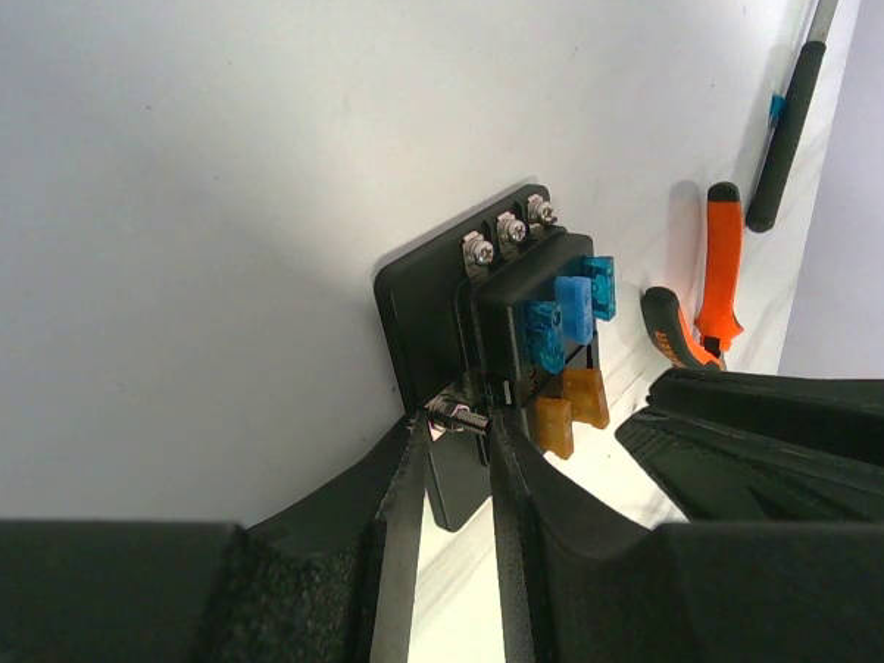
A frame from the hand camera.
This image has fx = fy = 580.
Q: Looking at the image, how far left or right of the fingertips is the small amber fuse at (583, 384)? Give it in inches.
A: 1.7 to the right
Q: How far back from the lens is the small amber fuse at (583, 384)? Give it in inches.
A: 6.5
